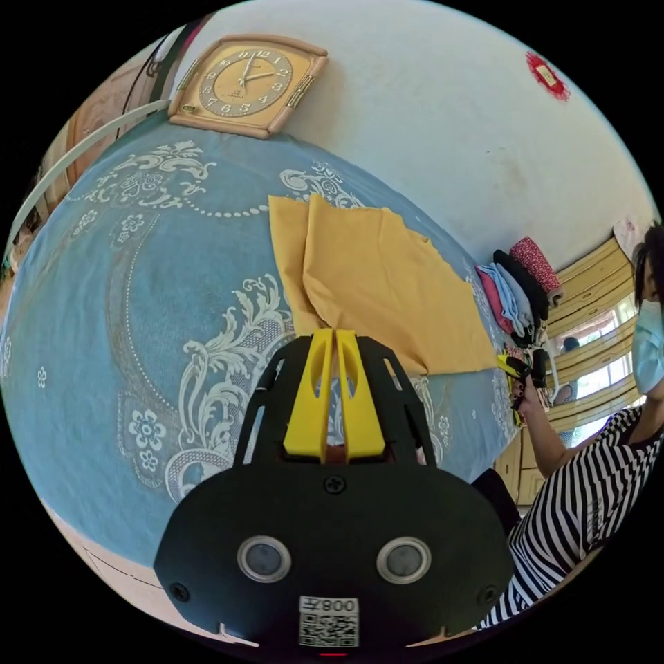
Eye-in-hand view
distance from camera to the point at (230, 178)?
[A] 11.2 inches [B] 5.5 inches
[A] 11.2 inches

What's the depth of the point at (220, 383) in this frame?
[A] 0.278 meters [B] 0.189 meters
[B] 0.189 meters

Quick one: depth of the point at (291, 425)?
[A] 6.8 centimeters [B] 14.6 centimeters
[A] 6.8 centimeters

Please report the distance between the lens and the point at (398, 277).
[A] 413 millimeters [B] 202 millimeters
[A] 413 millimeters

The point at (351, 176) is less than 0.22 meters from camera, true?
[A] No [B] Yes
[A] No

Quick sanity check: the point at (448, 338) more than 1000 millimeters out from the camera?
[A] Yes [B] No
[B] No

